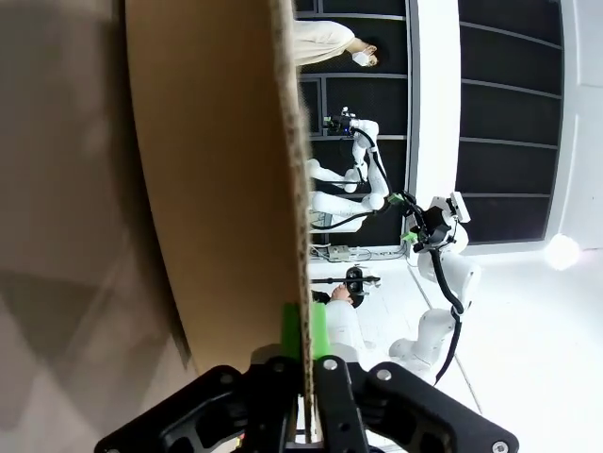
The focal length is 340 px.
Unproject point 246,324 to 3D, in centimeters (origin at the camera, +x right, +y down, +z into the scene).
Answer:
(-3.3, 5.6, 20.2)

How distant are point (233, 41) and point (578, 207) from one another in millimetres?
6129

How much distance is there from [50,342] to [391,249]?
5515 millimetres

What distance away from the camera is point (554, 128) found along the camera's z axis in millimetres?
4243

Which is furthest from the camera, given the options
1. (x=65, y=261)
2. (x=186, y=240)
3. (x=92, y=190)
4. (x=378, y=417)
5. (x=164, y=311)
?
(x=164, y=311)

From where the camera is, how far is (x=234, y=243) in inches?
6.98

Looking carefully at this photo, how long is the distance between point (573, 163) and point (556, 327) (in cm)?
273.4

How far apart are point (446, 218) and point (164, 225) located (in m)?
0.72

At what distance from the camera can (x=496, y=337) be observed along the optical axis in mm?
3497

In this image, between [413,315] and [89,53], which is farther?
[413,315]

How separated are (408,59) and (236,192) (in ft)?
15.23

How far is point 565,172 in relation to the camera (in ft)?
14.44

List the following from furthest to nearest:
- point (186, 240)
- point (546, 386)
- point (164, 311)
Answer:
point (546, 386) > point (164, 311) > point (186, 240)

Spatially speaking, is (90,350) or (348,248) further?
(348,248)

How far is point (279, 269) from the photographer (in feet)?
0.59

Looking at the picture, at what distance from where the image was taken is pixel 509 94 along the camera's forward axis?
4.03m

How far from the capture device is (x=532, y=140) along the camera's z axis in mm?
4330

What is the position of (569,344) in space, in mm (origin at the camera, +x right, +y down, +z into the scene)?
(3255, 1370, 3062)

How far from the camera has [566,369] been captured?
279.3 centimetres

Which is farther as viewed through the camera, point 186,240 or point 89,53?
point 186,240

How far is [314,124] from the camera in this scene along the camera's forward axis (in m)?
4.40

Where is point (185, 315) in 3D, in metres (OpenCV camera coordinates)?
(-0.076, 0.055, 0.212)

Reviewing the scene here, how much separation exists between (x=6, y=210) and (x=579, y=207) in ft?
20.39
